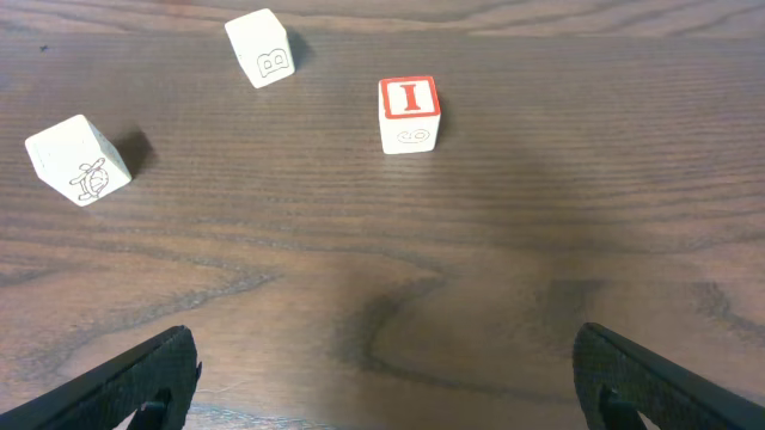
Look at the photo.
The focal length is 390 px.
Question: Suppose the cube at (256, 31) was the goal and the gripper had been traveling to the right as the camera sees it. Has it overshot or stopped short?
1. overshot
2. stopped short
Answer: 1.

Question: In the image, which direction should the cube at (256, 31) be nudged to increase its distance from the block at (75, 159), right or left?
1. right
2. left
Answer: 1.

